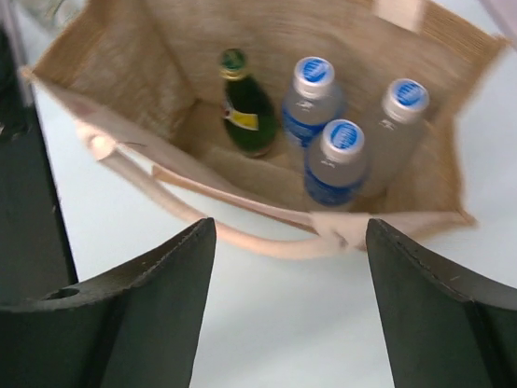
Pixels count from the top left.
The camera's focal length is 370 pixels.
Input: The cap at (x=313, y=72) less wide than 2.2 cm?
Output: no
Input: Please report the distance between the lens and the blue-labelled bottle at (x=336, y=165). (in cm) Roughly is fine. Just the number.
Output: 31
Input: For this image, determine the depth of the green bottle at (x=248, y=118). (in cm) Roughly is fine. Just the number.
Output: 41
Input: Estimate the real-world distance between the cap at (x=313, y=72) and the green bottle at (x=248, y=118). (in cm) Roughly is fine. Just the number.
Output: 12
